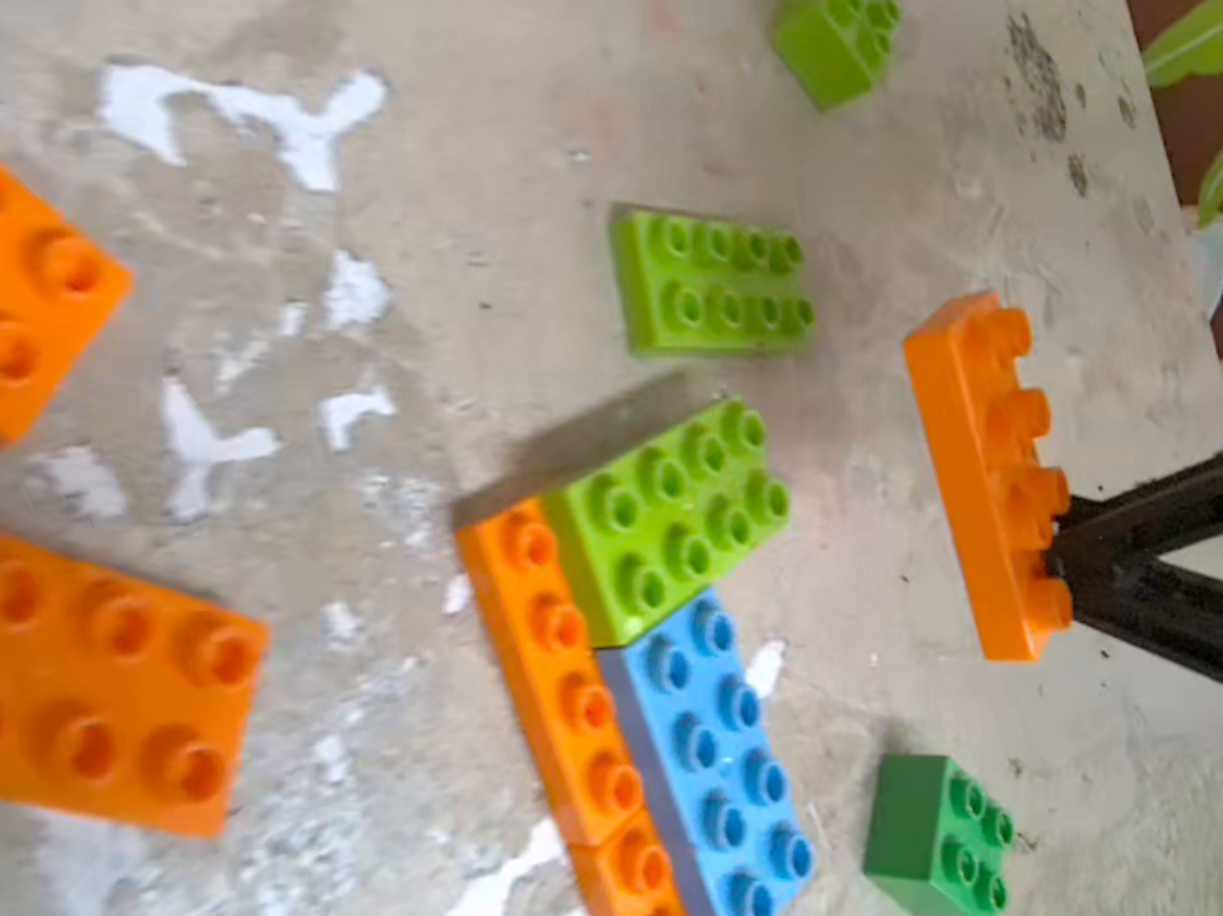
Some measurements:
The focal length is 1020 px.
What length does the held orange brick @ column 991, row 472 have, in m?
0.067 metres
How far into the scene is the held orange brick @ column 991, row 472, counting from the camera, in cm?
19.7 centimetres
